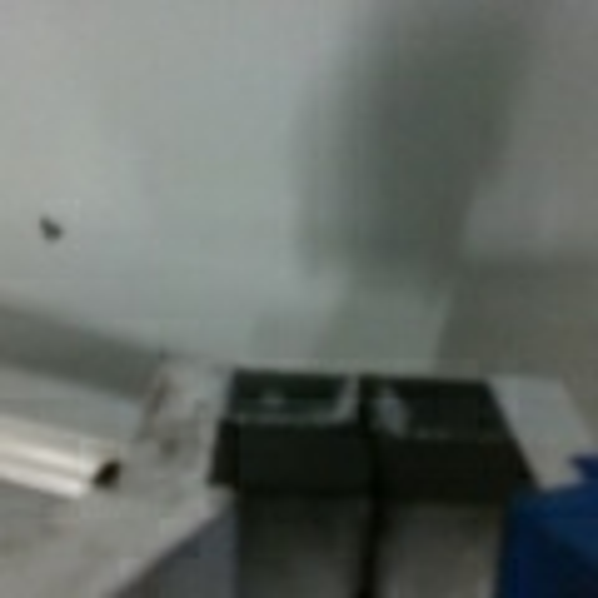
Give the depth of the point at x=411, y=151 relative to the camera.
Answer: Maybe 2.8 inches.
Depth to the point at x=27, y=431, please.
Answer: 3.1 inches.
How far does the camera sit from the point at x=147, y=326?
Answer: Close to 3.2 inches.
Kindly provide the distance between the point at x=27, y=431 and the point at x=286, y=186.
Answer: Looks like 1.5 inches.
